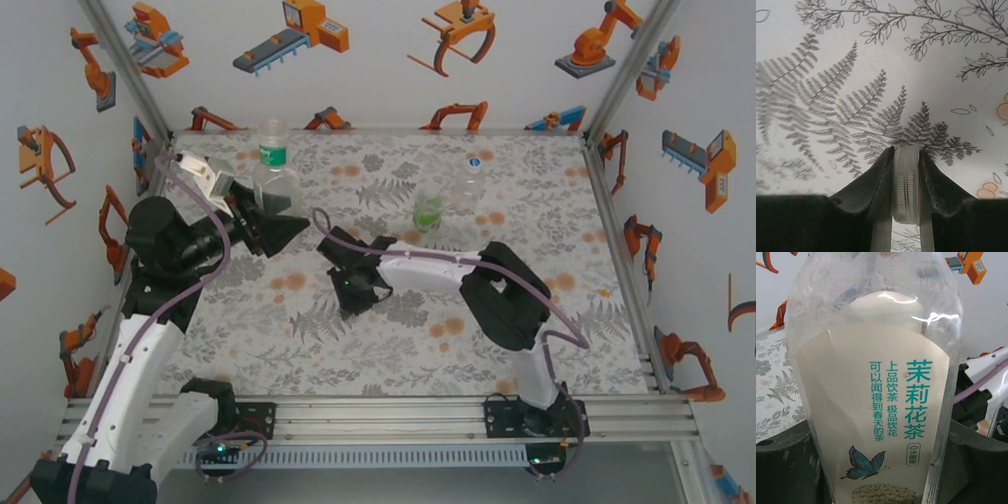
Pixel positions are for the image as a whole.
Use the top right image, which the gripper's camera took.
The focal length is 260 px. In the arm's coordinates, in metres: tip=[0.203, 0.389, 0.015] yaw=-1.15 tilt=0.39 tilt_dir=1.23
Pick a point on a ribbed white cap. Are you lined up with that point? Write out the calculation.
Ribbed white cap: pixel (907, 188)
Going straight down, the gripper lands at: (905, 153)
Offset right in the picture ≈ 0.008 m
Offset up in the picture ≈ -0.001 m
Picture right, in the arm's axes = (cos(yaw), sin(yaw)) = (cos(-1.15), sin(-1.15)) = (0.408, -0.913)
Picture up, in the arm's axes = (-sin(yaw), cos(yaw)) = (0.913, 0.408)
Move = offset right * picture right + offset up * picture up = 0.008 * (0.408, -0.913) + (-0.001) * (0.913, 0.408) = (0.002, -0.008) m
Goal = tip + move = (0.203, 0.389) + (0.002, -0.008) = (0.205, 0.381) m
Length of the move = sqrt(0.002^2 + (-0.008)^2) = 0.008 m
Lined up (within 0.02 m)? 0.008 < 0.02, so yes
